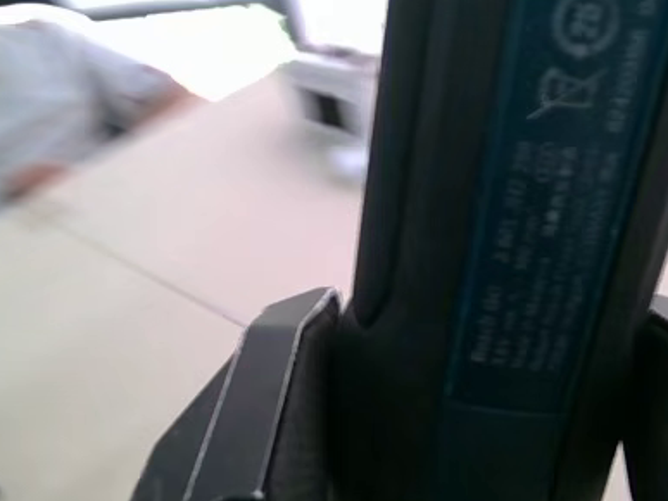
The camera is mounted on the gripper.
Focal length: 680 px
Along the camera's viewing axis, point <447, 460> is 2.9 inches out.
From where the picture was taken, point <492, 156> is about 2.4 inches away.
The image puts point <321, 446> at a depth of 3.3 inches.
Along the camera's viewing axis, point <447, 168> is 2.5 inches out.
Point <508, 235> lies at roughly 2.5 inches from the camera.
